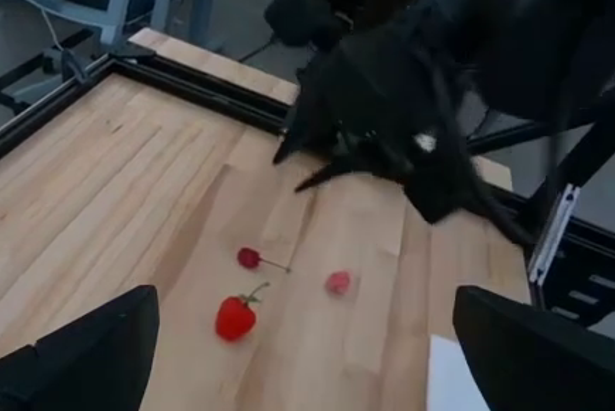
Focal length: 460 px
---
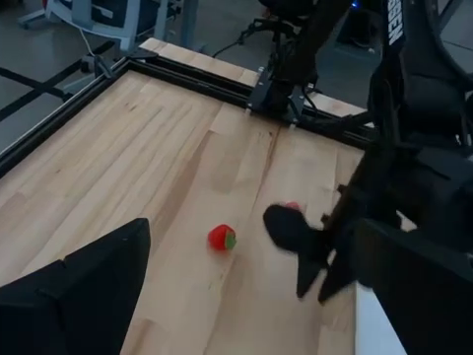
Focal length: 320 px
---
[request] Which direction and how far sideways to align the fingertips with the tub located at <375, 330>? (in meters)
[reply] Right 0.201 metres.
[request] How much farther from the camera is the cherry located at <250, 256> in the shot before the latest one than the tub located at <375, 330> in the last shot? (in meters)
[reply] 0.115 metres.
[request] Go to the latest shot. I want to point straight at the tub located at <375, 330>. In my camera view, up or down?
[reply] Down.
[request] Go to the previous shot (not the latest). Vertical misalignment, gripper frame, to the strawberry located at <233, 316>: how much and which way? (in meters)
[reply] Down 0.189 metres.
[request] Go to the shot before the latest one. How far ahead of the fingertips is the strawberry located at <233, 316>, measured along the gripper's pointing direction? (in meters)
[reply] Approx. 0.318 metres.
